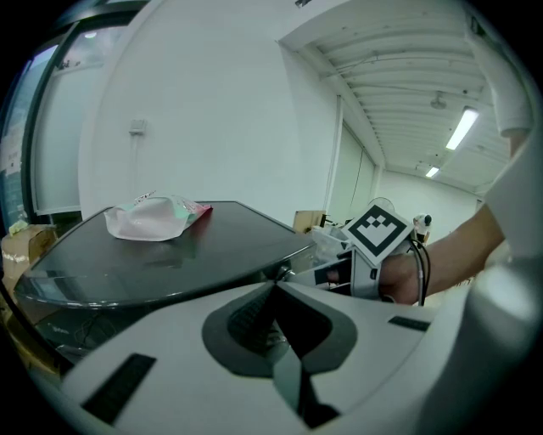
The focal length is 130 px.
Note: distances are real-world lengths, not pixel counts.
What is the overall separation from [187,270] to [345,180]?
105.42 inches

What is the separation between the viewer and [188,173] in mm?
680

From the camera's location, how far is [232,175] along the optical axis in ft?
2.783

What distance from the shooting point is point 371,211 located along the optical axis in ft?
0.448

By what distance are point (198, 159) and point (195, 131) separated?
0.586ft

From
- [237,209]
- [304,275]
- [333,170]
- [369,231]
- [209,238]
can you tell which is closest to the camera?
[369,231]

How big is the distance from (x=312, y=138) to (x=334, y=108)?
2.565 ft

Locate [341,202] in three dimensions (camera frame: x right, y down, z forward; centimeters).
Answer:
(136.5, -32.6, 229.0)

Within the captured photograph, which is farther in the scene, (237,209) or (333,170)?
(333,170)

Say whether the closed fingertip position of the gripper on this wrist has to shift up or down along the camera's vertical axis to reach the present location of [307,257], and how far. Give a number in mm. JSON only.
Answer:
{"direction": "down", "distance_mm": 27}

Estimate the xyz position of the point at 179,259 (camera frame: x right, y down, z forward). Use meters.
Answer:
(-0.136, 0.060, 0.160)

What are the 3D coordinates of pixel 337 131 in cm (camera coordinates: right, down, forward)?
(90.3, -121.3, 143.1)

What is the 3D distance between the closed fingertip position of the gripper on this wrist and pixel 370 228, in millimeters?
118

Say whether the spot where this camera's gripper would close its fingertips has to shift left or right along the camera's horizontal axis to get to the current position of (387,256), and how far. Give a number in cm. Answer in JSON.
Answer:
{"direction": "right", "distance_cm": 11.0}

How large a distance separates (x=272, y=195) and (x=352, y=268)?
3.391 feet

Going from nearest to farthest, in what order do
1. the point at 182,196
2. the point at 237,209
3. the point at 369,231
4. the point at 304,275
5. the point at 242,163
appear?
the point at 369,231 → the point at 304,275 → the point at 237,209 → the point at 182,196 → the point at 242,163

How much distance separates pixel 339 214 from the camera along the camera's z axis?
7.788 ft

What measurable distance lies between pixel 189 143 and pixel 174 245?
0.742 metres

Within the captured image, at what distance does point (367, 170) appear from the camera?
9.716 ft

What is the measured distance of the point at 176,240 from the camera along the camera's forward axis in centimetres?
20.5

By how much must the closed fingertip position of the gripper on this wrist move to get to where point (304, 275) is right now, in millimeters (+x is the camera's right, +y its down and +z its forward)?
(37, 25, 55)

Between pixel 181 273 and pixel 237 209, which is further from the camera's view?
pixel 237 209

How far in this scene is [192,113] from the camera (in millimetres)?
565

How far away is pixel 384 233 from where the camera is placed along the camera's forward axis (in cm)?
11.2

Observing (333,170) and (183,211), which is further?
(333,170)

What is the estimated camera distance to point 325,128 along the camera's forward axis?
1297mm

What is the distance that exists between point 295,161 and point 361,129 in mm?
2124
